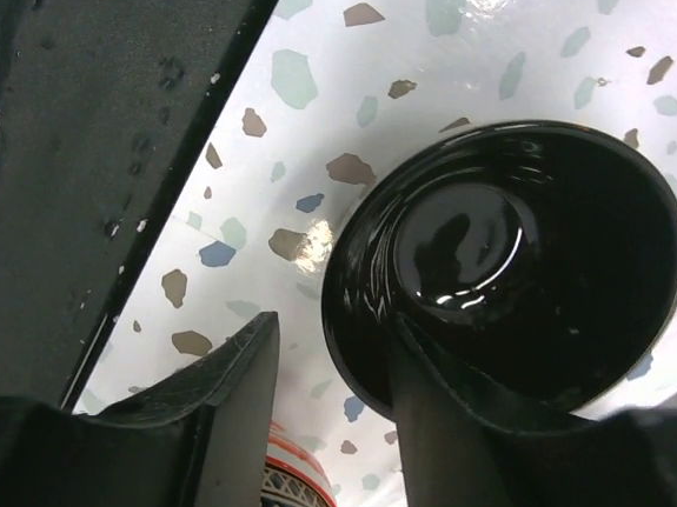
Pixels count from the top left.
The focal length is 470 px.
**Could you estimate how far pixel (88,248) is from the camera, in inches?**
7.5 in

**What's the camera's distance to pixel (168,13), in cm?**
15.6 cm

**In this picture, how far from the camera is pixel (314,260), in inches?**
7.9 in

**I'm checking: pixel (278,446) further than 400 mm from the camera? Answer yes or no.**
no

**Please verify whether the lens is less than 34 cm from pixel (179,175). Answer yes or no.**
yes

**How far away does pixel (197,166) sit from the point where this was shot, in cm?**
18.1 cm

